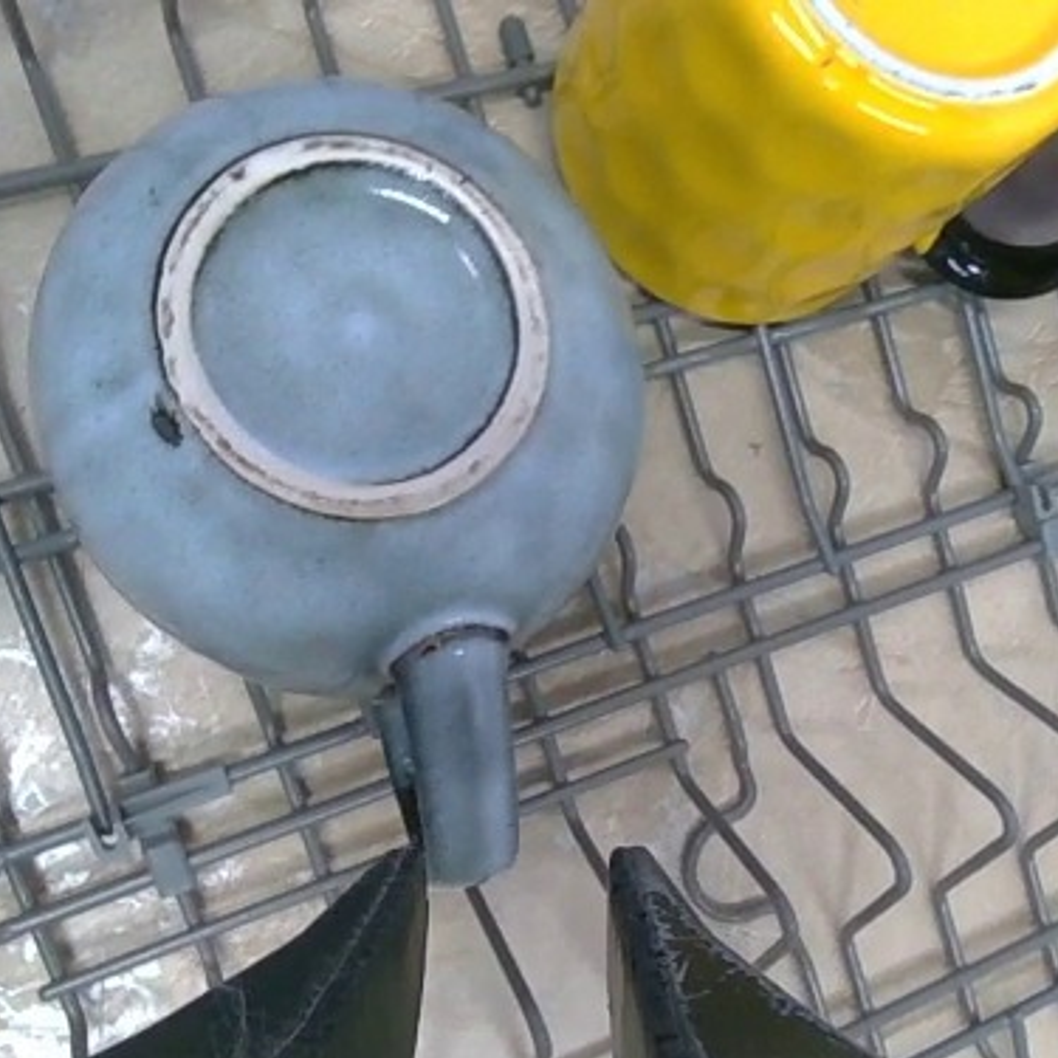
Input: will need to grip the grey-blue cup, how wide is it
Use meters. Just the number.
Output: 0.090
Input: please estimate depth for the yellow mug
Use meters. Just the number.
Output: 0.189
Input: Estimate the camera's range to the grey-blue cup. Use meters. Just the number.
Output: 0.149
